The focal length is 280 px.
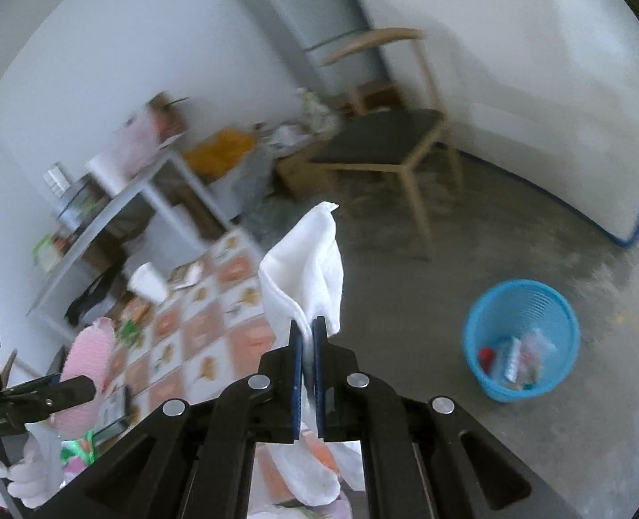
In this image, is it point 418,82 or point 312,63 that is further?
point 312,63

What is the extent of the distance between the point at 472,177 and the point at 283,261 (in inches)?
49.12

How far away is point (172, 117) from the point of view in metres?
1.60

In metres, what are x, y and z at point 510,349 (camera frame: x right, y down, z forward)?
(0.460, 0.213, 0.516)

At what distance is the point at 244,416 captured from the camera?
64 mm

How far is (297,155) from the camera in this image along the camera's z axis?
1.46 meters

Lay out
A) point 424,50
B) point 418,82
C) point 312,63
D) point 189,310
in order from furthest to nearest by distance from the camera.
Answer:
point 312,63 > point 418,82 > point 424,50 > point 189,310

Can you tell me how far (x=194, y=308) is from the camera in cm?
49.4

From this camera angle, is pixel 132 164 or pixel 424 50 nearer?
pixel 132 164

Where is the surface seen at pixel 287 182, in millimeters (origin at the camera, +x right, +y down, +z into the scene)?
(-177, -436, 1515)

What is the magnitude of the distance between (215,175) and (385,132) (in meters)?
1.28

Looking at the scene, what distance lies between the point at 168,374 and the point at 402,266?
0.81 meters

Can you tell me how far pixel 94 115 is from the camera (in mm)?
1418

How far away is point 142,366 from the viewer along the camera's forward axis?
0.44 m

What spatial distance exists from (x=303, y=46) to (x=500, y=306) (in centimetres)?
160.3

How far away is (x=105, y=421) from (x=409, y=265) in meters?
0.99

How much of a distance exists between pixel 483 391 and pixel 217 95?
2.32m

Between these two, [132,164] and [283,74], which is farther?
[283,74]

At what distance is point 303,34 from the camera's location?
1.20m

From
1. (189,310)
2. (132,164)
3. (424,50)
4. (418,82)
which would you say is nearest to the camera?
(189,310)

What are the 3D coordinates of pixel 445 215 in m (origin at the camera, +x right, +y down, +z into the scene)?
(0.509, -0.176, 1.019)

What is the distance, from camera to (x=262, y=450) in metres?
0.24

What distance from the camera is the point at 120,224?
1.92m
